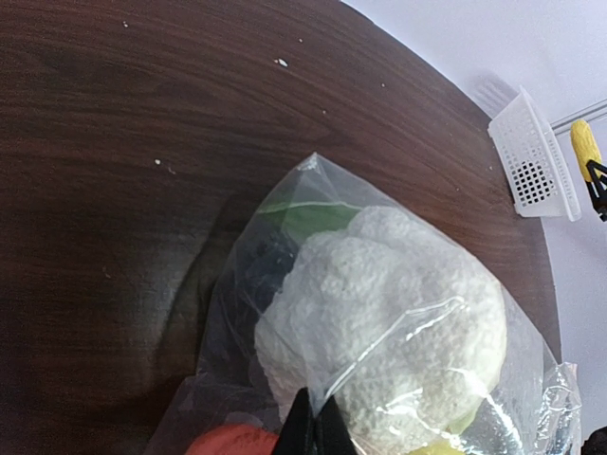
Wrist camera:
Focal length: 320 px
Which of these is closer to the viewer: point (318,347) or point (440,72)?
A) point (440,72)
B) point (318,347)
B) point (318,347)
What's the length of the vector from point (578,355) to point (455,86)?
A) 68 cm
B) 133 cm
A) 68 cm
Tell me how far into the scene point (578,355) sits, measured from the camera.
A) 31 cm
B) 96 cm
C) 55 cm
C) 55 cm
I'm trying to figure out if point (455,86) or point (71,164) is closer to the camera. Which?
A) point (455,86)
B) point (71,164)
B) point (71,164)
Taking depth into account, what's the distance between point (71,164) and point (440,72)?
A) 55 cm
B) 27 cm
A) 55 cm
Point (186,301) or point (409,35), farther from camera?
A) point (186,301)
B) point (409,35)
B) point (409,35)
